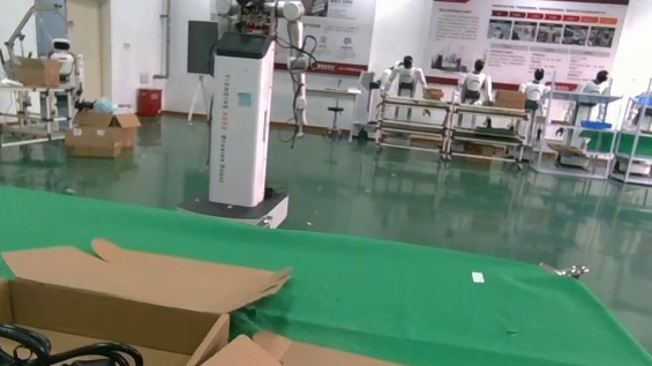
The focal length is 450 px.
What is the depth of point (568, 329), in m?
0.56
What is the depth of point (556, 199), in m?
4.49
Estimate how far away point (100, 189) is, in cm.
373.8
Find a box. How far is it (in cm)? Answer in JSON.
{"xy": [35, 73], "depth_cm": 479.1}
